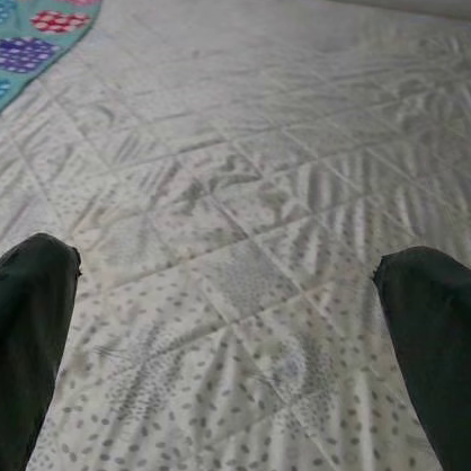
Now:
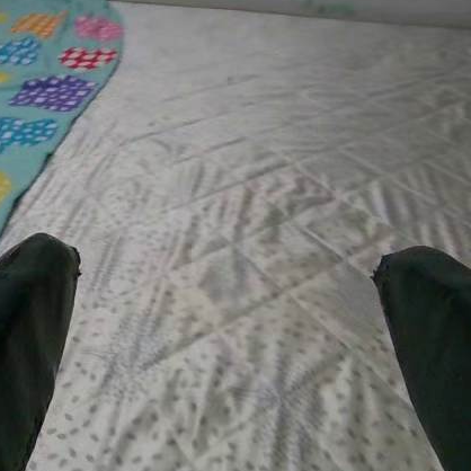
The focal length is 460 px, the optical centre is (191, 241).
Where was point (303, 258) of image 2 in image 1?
[208, 232]
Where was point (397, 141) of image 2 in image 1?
[344, 126]
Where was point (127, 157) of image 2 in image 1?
[69, 122]
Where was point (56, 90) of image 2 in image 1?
[19, 52]
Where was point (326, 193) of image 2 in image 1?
[254, 172]
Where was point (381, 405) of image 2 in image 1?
[238, 376]
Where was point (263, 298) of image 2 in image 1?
[157, 266]
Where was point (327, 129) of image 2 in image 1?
[277, 109]
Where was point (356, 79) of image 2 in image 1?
[324, 62]
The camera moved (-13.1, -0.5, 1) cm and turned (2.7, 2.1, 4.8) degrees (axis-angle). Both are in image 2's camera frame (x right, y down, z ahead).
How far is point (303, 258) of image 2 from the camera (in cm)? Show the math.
In image 1: (208, 232)
Lens distortion: small
Corrected for the turn = (208, 232) rotated by (-2.7, -2.1, -4.8) degrees = (191, 253)
Shift in x = 191 - 303 = -112 px
Pixels from centre = 191 - 191 = 0 px
Depth = (focal length * move right - pixels from centre * move ahead) / shift = (460 * (-13.1) - 0 * 1) / (-112) = (-6026 - 0) / (-112) = -6026 / (-112) = 53.8 cm
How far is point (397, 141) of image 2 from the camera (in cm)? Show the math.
In image 1: (344, 126)
Lens distortion: small
Corrected for the turn = (344, 126) rotated by (-2.7, -2.1, -4.8) degrees = (315, 139)
Shift in x = 315 - 397 = -82 px
Pixels from centre = 315 - 191 = 124 px
Depth = (focal length * move right - pixels from centre * move ahead) / shift = (460 * (-13.1) - 124 * 1) / (-82) = (-6026 - 124) / (-82) = -6150 / (-82) = 75.0 cm
